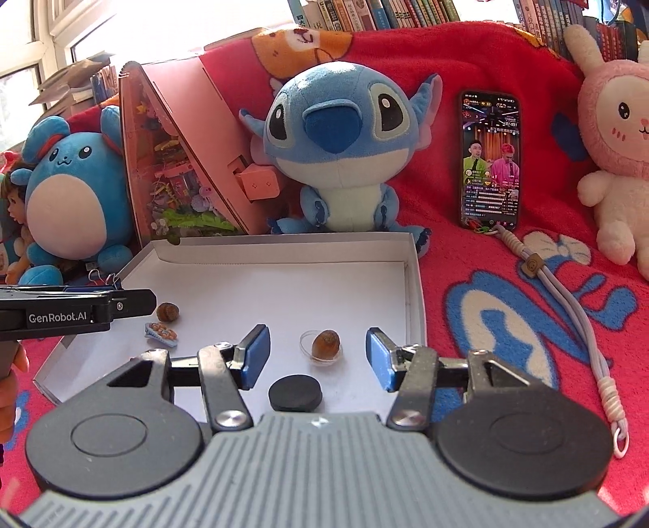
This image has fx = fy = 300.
- For this image, determine the depth of the surface at x=508, y=113. Report lengths in centimeters.
- It's about 27.0 cm away.
- How much distance separates the camera from the surface at x=186, y=146 (centimeters)?
- The depth is 25.9 cm.
- Is the surface at x=119, y=358 further back in the scene than the surface at x=327, y=42?
- Nope.
- Give the depth of the surface at x=396, y=280 relative to the camera. Report lengths in centimeters.
- Around 25.8 cm.
